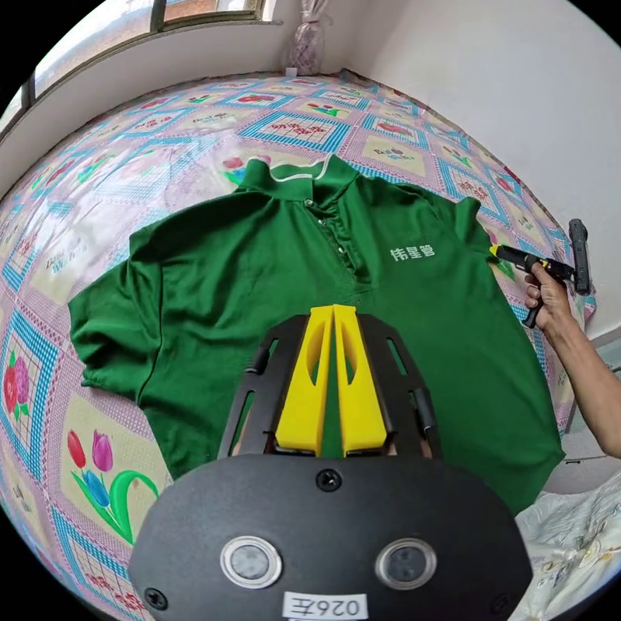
**which of the point at (522, 399) and the point at (311, 116) does the camera see from farther away
Answer in a sentence.**
Seen from the camera, of the point at (522, 399) and the point at (311, 116) the further one is the point at (311, 116).

**which of the point at (420, 225) and the point at (495, 409) does the camera see from farther away
Answer in a sentence.**
Seen from the camera, of the point at (420, 225) and the point at (495, 409) the further one is the point at (420, 225).

**which of the point at (247, 211) and the point at (399, 441) does the camera see from farther away
Answer in a sentence.**
Seen from the camera, of the point at (247, 211) and the point at (399, 441) the further one is the point at (247, 211).

